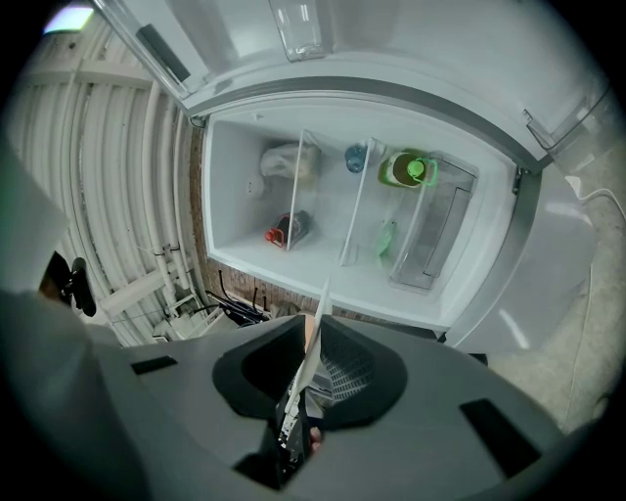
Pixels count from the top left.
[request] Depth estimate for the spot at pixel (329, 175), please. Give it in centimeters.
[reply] 65.6 centimeters
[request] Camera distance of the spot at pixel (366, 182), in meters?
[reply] 0.622 meters
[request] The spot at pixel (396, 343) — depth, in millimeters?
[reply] 63 millimeters
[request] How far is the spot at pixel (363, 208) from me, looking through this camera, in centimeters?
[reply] 67.0 centimeters
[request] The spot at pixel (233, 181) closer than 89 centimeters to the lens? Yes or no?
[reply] Yes
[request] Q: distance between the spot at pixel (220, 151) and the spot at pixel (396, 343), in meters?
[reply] 0.562 meters
